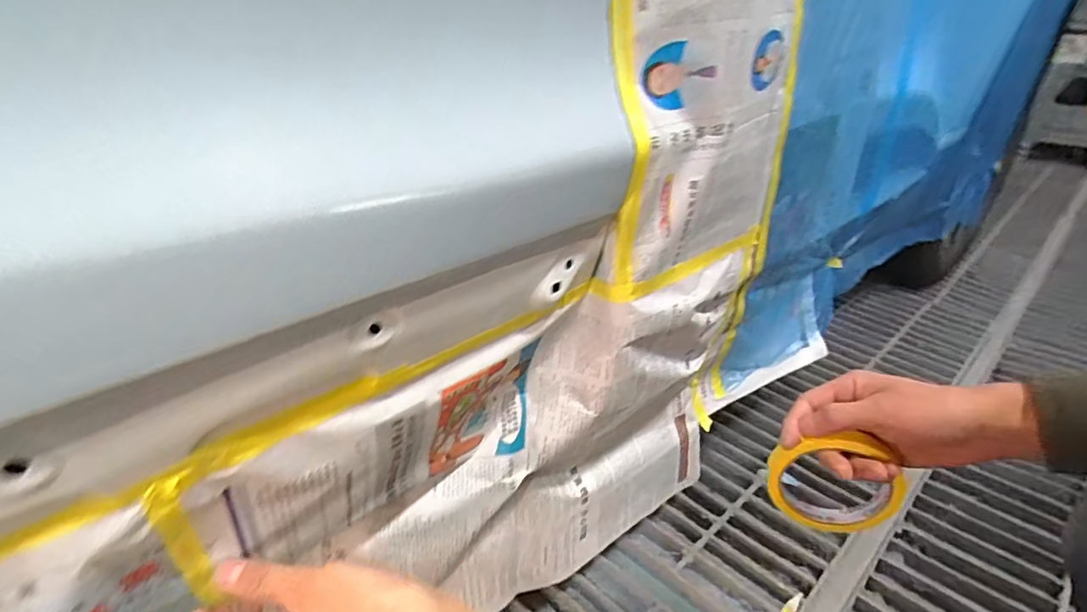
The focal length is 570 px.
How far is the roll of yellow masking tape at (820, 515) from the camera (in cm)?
45.1
